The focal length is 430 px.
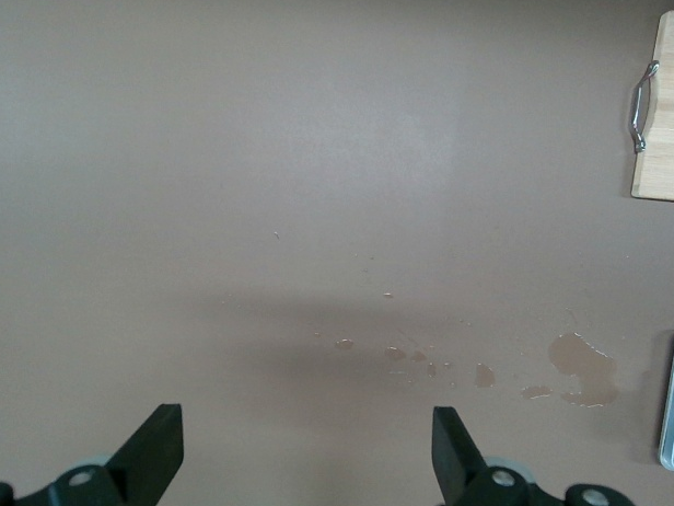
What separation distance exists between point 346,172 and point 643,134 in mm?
403

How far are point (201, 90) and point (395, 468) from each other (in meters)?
0.615

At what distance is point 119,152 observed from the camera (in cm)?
60.0

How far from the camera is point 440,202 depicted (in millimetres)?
590

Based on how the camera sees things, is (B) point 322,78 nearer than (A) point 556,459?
Yes

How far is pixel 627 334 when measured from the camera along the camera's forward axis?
0.598 metres

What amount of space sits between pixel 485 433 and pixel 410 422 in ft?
0.363

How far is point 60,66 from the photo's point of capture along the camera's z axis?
591 millimetres

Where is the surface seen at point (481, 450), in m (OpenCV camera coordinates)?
(0.215, 0.293, 0.624)

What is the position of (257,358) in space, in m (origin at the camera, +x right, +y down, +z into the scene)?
(-0.117, 0.155, 0.623)

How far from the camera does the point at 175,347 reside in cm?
62.6

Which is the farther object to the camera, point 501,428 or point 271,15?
point 501,428

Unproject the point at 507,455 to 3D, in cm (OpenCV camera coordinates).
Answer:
(25.2, 29.9, 62.3)

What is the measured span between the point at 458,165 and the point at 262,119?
27.9cm

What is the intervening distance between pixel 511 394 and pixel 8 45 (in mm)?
870

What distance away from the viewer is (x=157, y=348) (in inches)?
24.68

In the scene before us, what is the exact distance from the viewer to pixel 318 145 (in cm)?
58.8

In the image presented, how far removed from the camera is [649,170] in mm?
569

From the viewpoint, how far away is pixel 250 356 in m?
0.623

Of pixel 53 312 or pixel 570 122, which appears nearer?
pixel 570 122

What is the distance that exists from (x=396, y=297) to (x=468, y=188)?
0.595 ft
